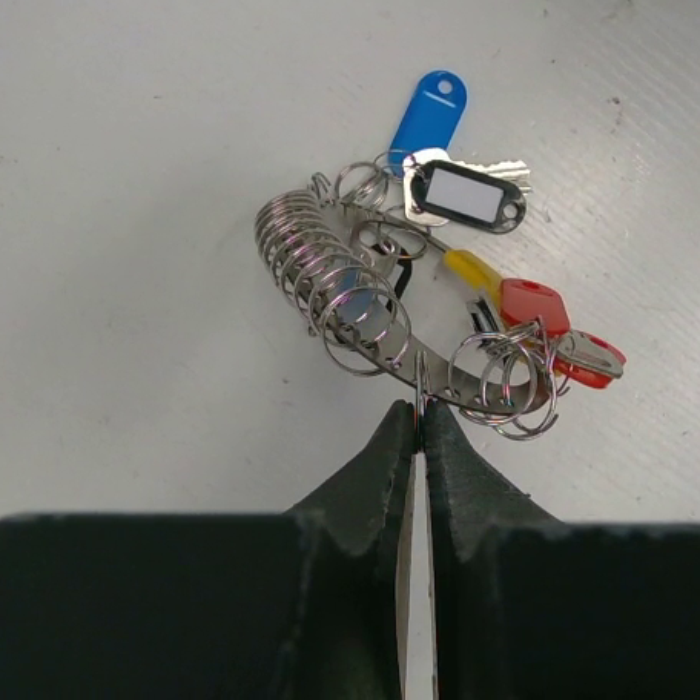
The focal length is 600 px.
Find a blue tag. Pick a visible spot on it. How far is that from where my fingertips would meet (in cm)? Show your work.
Where the fingertips would meet: at (424, 410), depth ≈ 14.9 cm
Blue tag: at (435, 109), depth ≈ 25.2 cm
Forward = object depth − fingertip depth = 25.2 − 14.9 = 10.3 cm
Right of the fingertips ≈ 0.4 cm
Down from the fingertips ≈ -11.4 cm
Total distance = √(forward² + right² + down²) = √(10.3² + 0.4² + (-11.4)²) = 15.4 cm
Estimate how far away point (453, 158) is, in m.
0.25
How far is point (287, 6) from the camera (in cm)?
25.4
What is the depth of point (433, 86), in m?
0.25
